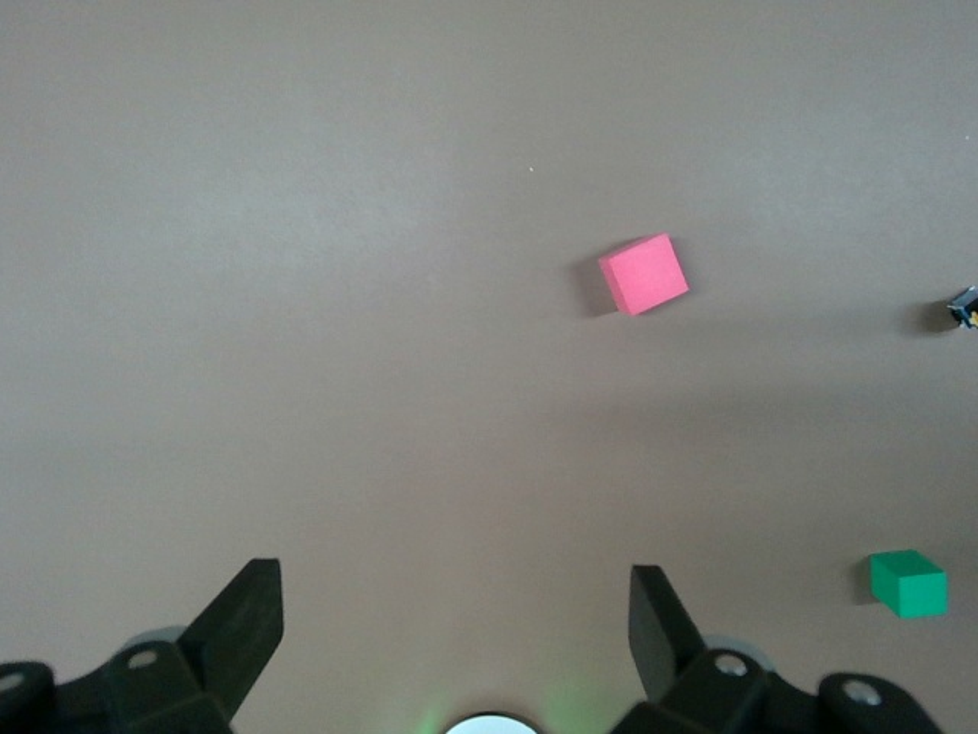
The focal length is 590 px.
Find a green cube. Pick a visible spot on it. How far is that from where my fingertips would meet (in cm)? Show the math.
Where the fingertips would meet: pixel (456, 597), depth ≈ 16.4 cm
Green cube: pixel (908, 581), depth ≈ 62.2 cm
Ahead = object depth − fingertip depth = 62.2 − 16.4 = 45.8 cm
Right of the fingertips ≈ 45.0 cm
Down from the fingertips ≈ 15.8 cm
Straight-line distance = √(ahead² + right² + down²) = √(45.8² + 45.0² + 15.8²) = 66.1 cm
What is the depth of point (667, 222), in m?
0.603
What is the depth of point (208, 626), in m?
0.117
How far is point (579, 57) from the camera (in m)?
0.574
